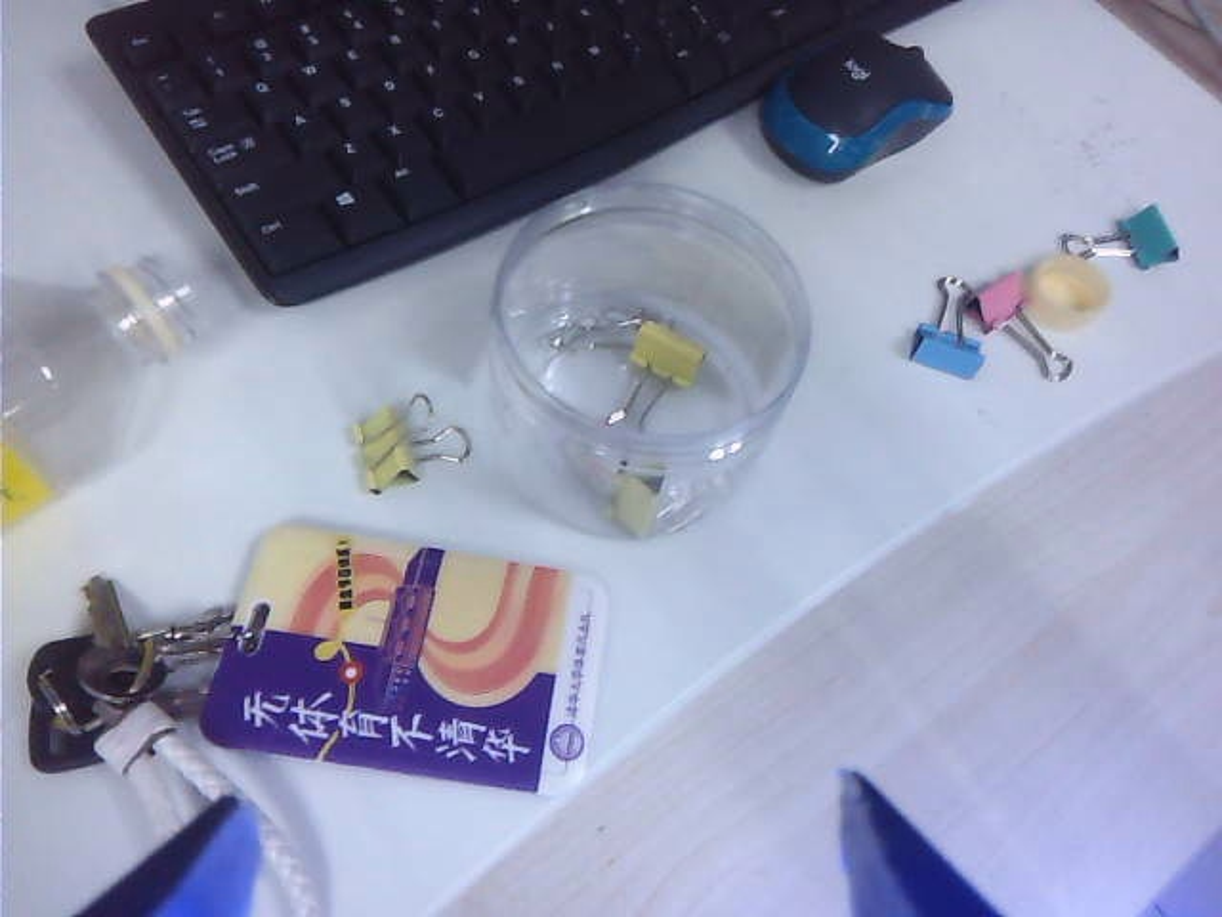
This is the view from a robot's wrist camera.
Input: If the robot grabbed at the view's centre and missed the mouse at column 854, row 104, which way should the next attempt move, left or right?
Output: right
Input: If you cropped rows off the top of the photo one at a time, which of the blue clip at column 944, row 352 or the mouse at column 854, row 104 would disappear first?
Output: the mouse
